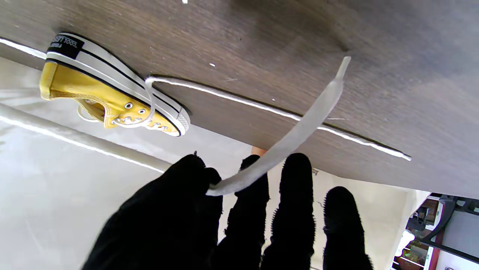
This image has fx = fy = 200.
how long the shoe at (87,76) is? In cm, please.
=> 19
